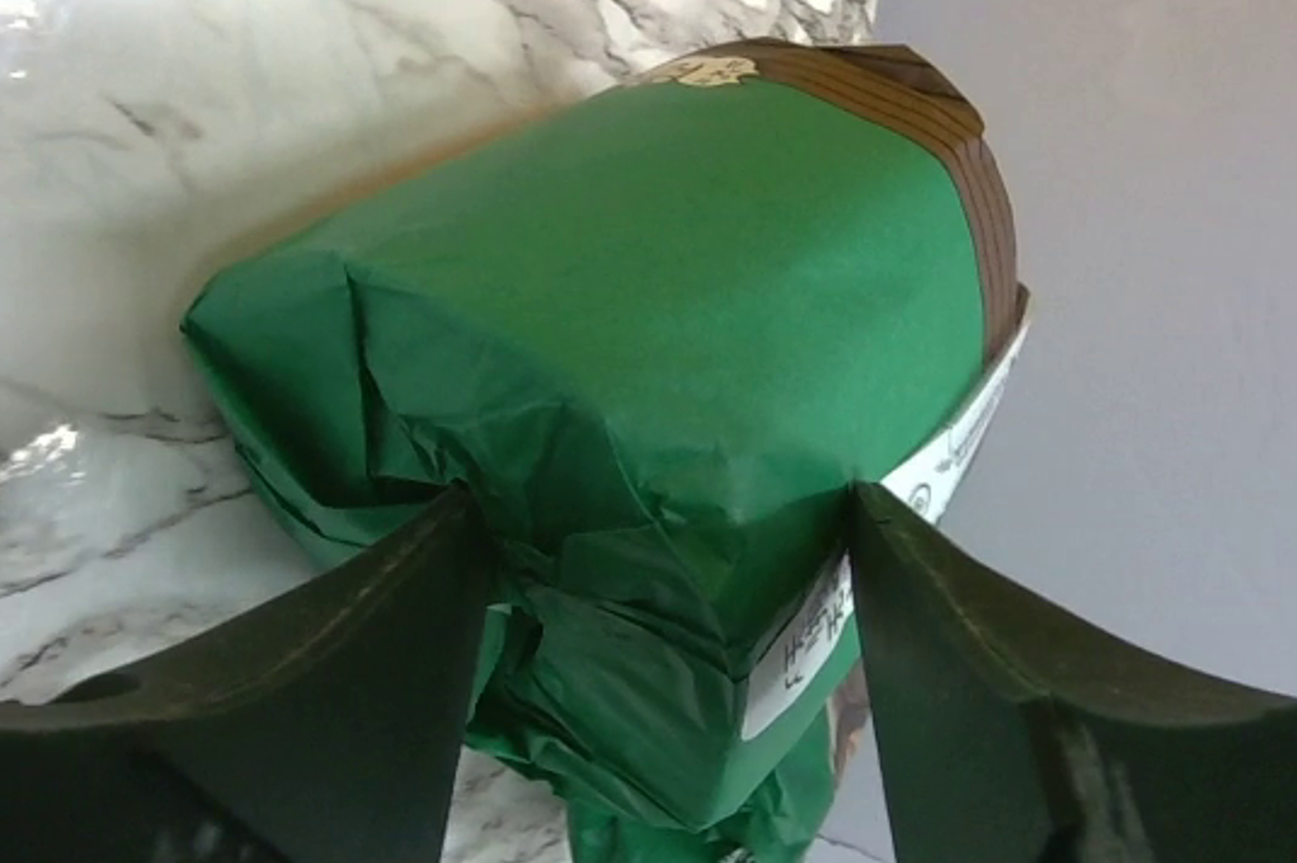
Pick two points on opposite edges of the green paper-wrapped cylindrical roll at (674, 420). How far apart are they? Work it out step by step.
Actual size: about 10.9 cm
Opposite edges: (533, 126), (816, 716)
Apparent size = sqrt((816 - 533)^2 + (716 - 126)^2) = 654 px
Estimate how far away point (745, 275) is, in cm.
13.4
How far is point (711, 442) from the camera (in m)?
0.117
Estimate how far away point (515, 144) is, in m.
0.159
